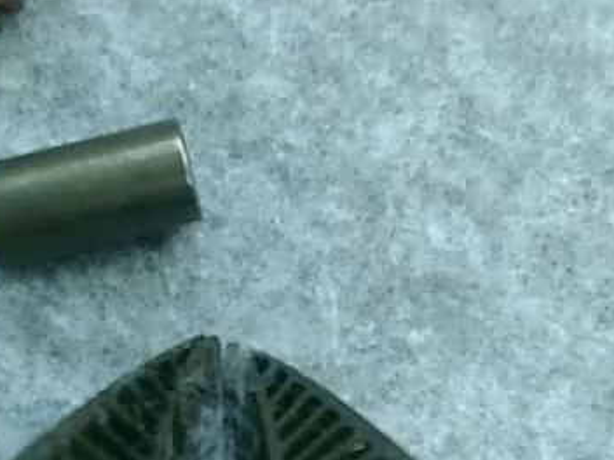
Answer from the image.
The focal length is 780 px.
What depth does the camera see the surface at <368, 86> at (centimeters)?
Close to 15 cm.
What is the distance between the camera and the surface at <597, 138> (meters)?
It's 0.15 m away.
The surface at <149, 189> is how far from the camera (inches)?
Somewhere near 5 in.
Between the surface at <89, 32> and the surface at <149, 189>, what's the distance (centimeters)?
Around 4 cm, point to point.
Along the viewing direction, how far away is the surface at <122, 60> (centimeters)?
14 cm from the camera.
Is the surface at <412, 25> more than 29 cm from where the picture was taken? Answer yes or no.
no
